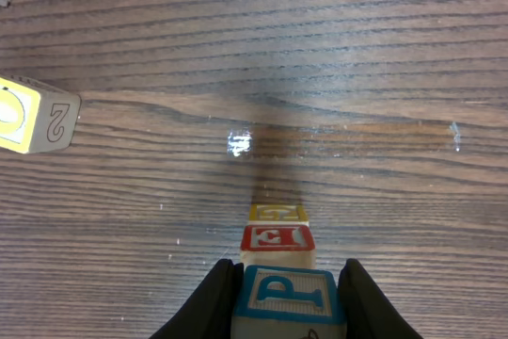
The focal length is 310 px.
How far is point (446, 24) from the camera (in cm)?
16.3
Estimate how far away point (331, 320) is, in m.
0.076
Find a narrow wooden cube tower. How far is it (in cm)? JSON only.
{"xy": [277, 245], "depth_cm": 12.3}
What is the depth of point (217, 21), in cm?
15.9
